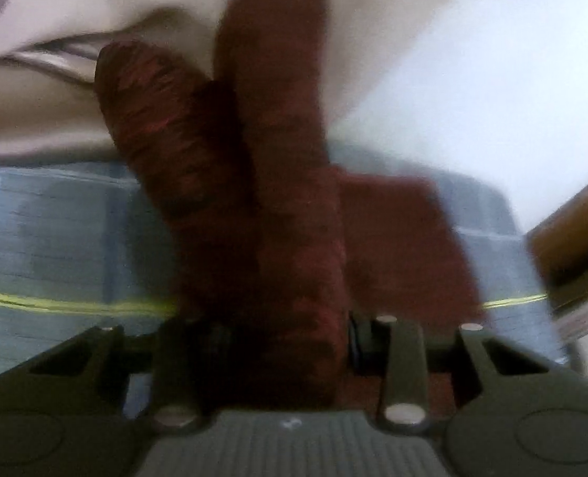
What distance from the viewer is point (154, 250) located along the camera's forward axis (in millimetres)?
257

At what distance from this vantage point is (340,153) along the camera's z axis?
1.370 feet

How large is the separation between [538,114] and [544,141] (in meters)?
0.065

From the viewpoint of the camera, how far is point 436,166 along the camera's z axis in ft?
1.636

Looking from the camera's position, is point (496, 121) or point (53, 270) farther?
point (496, 121)

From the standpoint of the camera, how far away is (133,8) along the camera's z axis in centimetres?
26.9

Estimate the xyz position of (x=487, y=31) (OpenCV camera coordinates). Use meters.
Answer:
(0.239, -0.250, 0.391)

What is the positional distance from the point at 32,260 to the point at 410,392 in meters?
0.235

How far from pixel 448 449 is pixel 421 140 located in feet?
1.709

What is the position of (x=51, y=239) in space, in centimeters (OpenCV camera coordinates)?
(-15.8, 0.3, 22.3)

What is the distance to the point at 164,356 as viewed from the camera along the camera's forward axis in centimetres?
8.5

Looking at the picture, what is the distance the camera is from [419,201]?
1.280ft

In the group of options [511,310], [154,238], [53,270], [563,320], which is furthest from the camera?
[563,320]

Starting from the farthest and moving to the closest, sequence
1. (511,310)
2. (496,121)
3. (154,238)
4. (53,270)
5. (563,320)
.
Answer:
(563,320)
(496,121)
(511,310)
(154,238)
(53,270)

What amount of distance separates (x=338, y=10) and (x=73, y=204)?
0.925 ft

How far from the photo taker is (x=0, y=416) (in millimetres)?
50

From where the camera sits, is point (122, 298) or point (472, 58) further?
point (472, 58)

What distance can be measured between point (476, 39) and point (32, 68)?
486 mm

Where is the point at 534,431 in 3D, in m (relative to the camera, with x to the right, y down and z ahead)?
(0.038, 0.032, 0.049)

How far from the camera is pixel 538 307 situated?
0.454m

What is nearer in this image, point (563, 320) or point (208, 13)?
point (208, 13)

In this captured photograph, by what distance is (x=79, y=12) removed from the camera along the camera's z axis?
257mm

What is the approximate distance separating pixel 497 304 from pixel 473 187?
0.616 ft
